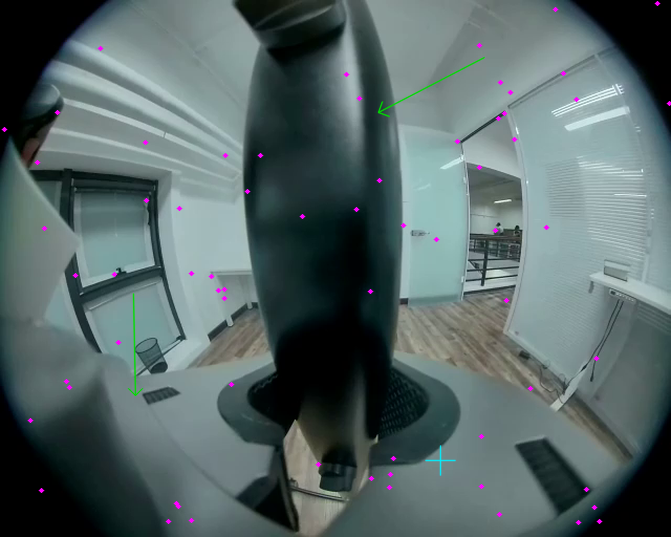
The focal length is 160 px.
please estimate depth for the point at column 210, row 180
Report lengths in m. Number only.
1.48

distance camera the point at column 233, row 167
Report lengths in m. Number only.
1.65

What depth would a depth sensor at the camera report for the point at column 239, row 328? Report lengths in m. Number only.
1.75

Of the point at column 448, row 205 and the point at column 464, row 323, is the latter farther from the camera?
nope

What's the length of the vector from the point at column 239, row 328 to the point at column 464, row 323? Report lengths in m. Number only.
2.73

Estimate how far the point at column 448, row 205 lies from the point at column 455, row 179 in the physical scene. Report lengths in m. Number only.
0.38

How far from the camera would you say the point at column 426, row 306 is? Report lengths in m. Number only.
2.03

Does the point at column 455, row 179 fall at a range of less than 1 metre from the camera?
nope

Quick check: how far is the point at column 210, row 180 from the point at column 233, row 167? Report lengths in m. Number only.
0.36

